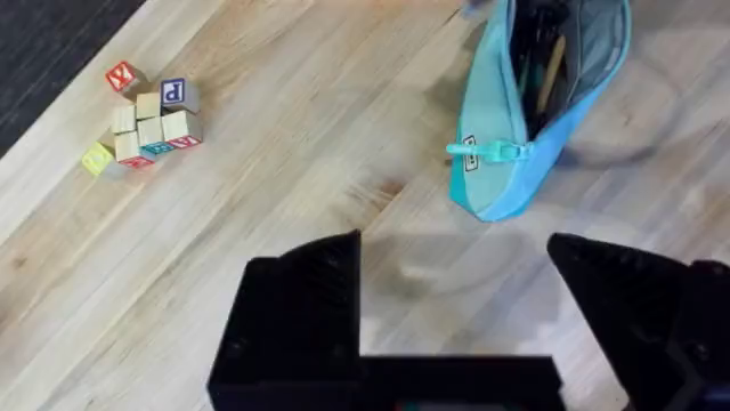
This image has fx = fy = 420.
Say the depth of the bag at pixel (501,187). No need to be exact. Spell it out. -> Thirty-six centimetres.
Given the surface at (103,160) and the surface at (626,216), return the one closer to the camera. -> The surface at (626,216).
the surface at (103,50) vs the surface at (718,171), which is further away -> The surface at (103,50).
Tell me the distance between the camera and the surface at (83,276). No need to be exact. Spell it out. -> Forty-nine centimetres.
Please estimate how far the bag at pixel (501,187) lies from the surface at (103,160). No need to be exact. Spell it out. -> Forty-three centimetres.
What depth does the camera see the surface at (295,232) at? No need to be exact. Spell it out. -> Forty-five centimetres.
